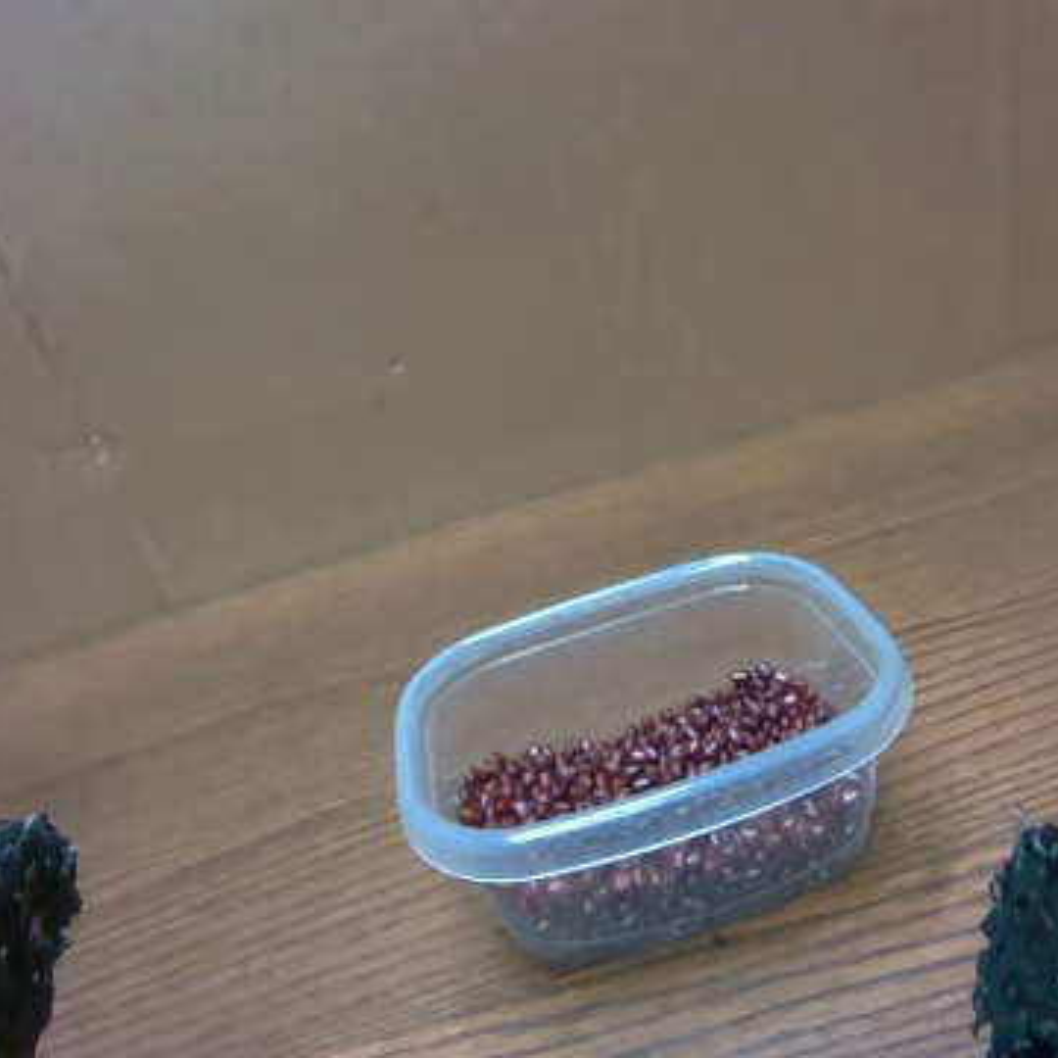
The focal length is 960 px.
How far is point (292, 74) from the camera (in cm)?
52.7
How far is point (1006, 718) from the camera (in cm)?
35.4
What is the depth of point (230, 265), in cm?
56.0
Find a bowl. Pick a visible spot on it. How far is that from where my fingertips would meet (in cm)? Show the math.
Where the fingertips would meet: pixel (540, 874), depth: about 9.5 cm
Bowl: pixel (630, 871), depth: about 27.9 cm
Forward = object depth - fingertip depth = 27.9 - 9.5 = 18.4 cm
Right of the fingertips: about 2.6 cm
Down from the fingertips: about 6.7 cm
Straight-line distance = sqrt(forward^2 + right^2 + down^2) = sqrt(18.4^2 + 2.6^2 + 6.7^2) = 19.8 cm
